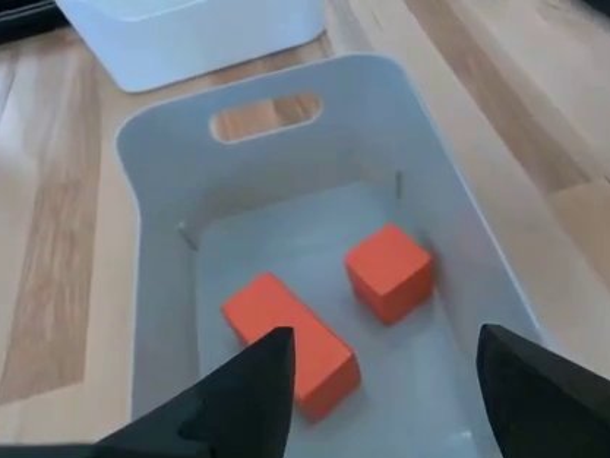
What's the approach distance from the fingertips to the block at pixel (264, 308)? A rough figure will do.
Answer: 9 centimeters
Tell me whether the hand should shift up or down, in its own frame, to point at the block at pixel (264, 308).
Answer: Down
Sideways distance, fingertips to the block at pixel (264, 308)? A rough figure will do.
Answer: Left: 5 centimeters
